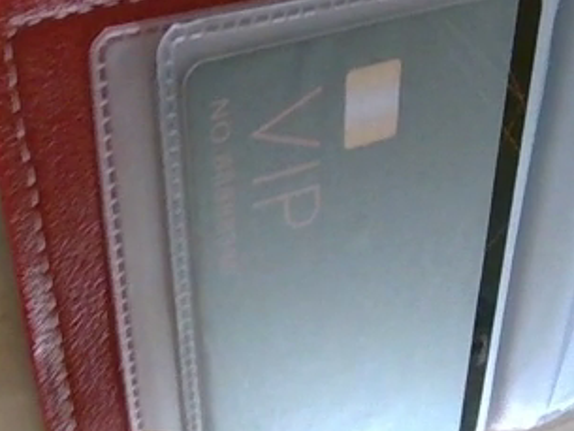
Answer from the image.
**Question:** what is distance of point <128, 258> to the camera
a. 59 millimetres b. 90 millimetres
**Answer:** b

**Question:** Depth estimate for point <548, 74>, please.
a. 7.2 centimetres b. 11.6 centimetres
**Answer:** b

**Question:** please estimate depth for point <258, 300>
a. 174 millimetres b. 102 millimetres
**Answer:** b

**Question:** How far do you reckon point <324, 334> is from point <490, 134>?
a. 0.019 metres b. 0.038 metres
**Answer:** b

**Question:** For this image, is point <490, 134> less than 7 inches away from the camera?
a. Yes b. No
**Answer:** a

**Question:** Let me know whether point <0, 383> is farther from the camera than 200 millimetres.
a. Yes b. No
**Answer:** b

